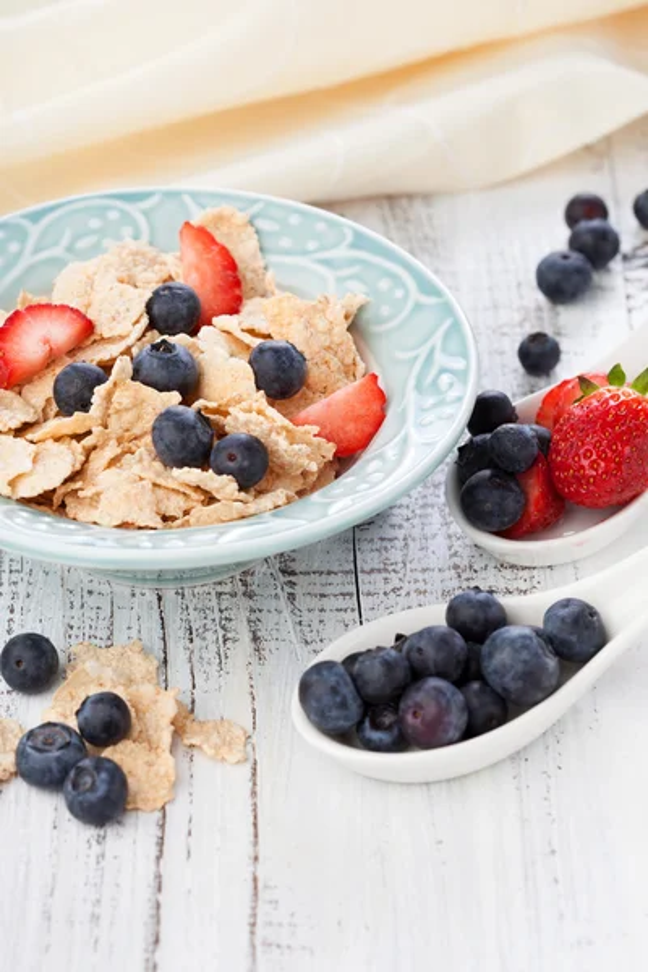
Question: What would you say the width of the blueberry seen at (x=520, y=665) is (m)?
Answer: 0.016 meters

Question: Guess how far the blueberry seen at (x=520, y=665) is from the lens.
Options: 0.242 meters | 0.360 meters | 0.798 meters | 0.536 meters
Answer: 0.360 meters

